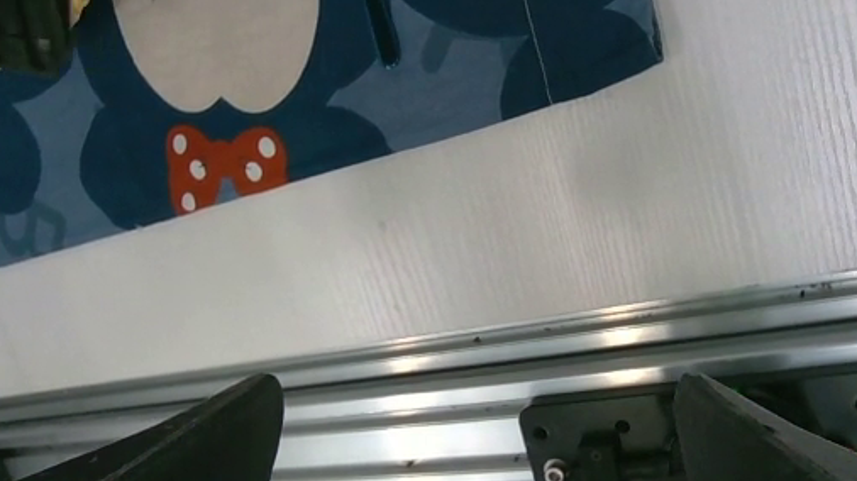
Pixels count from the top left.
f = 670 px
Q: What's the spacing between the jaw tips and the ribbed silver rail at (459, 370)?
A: 18.8 cm.
